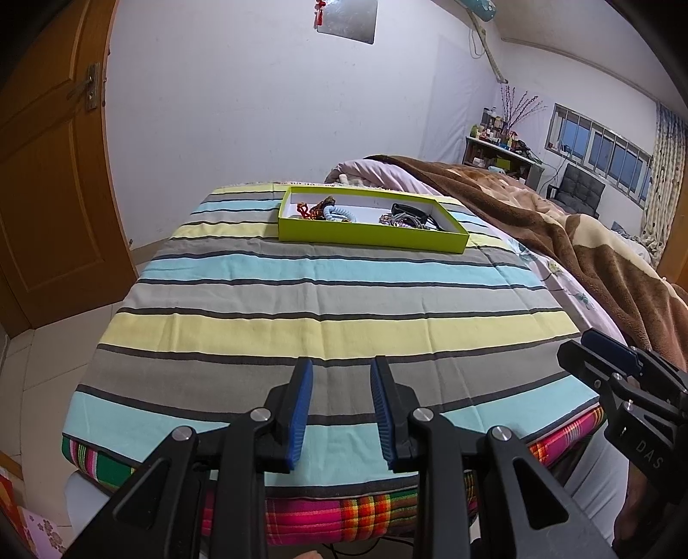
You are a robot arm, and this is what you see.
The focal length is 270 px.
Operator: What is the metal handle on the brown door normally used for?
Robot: Opening and closing the door
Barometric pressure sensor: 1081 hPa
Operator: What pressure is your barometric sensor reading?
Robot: 1081 hPa
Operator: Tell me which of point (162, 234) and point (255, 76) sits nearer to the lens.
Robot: point (255, 76)
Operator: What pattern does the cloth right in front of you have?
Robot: Wide stripes separated by thin dark lines
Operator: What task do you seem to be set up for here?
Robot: Probably picking up or sorting small items
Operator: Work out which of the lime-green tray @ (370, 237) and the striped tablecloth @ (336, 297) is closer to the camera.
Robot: the striped tablecloth
